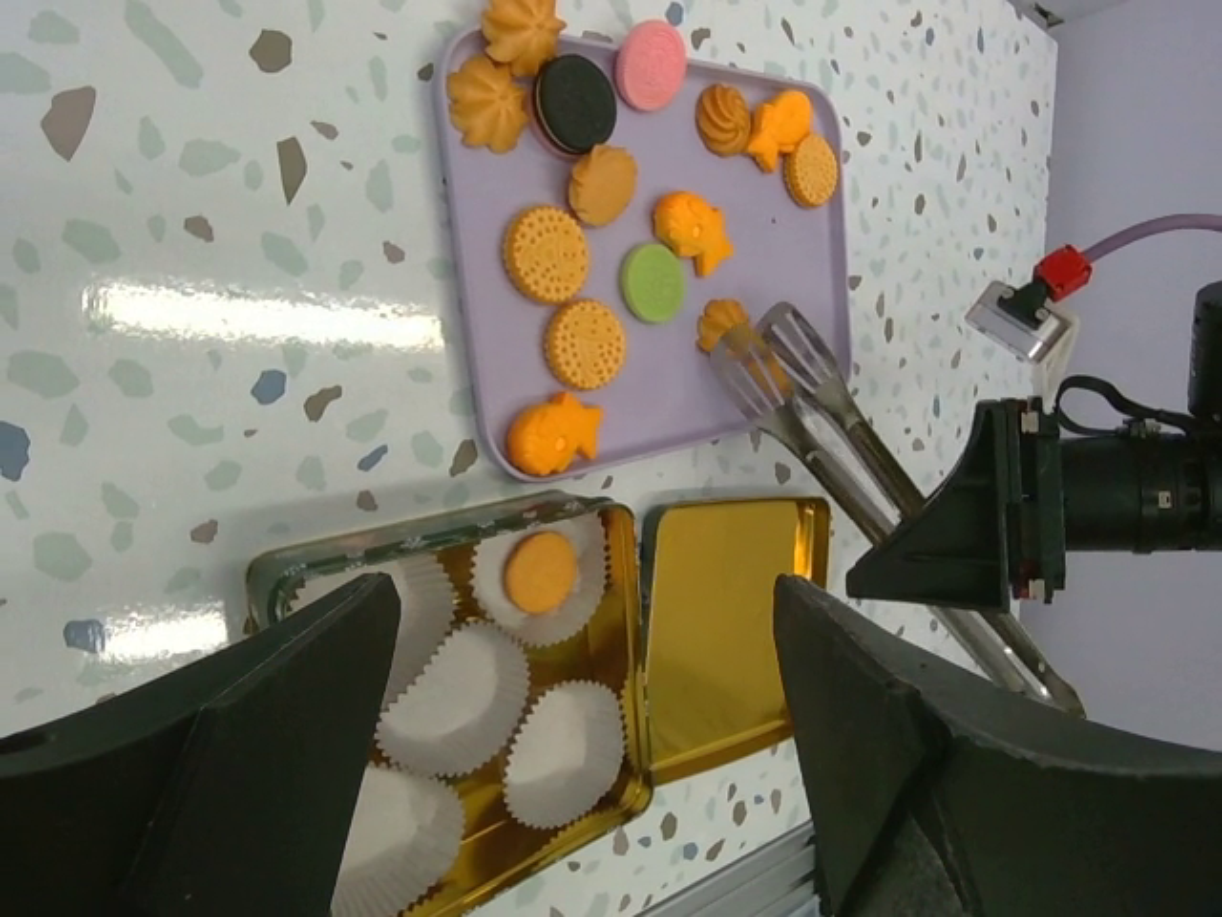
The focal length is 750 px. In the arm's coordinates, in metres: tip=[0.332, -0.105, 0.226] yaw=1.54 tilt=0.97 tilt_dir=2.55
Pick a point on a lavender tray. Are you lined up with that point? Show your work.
Lavender tray: pixel (478, 323)
Where the gripper would land if it went straight down: (286, 495)
Error right in the picture ≈ 0.089 m
Error up in the picture ≈ 0.079 m
Picture right, in the arm's axes = (cos(yaw), sin(yaw)) = (cos(1.54), sin(1.54)) = (0.031, 1.000)
Picture up, in the arm's axes = (-sin(yaw), cos(yaw)) = (-1.000, 0.031)
Move = error right · picture right + error up · picture up = 0.089 · (0.031, 1.000) + 0.079 · (-1.000, 0.031) = (-0.076, 0.091) m
New position = tip + move = (0.332, -0.105) + (-0.076, 0.091) = (0.256, -0.014) m
Distance to move = √((-0.076)² + 0.091²) = 0.119 m
Lined up (within 0.02 m)? 0.119 ≥ 0.02, so no
